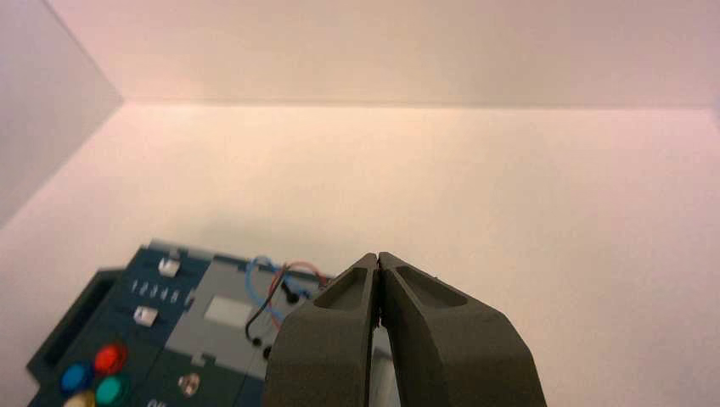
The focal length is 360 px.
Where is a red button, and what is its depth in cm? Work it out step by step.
Position in the image: (111, 356)
Edges: (94, 359), (125, 359)
Size in the image = 125 − 94 = 31 px
Actual size ≈ 2.9 cm
Depth = focal length × actual size ÷ size in the image = 360 × 2.9 ÷ 31 = 33.7 cm
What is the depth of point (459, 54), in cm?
56.4
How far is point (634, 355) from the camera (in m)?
0.355
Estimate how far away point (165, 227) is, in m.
0.580
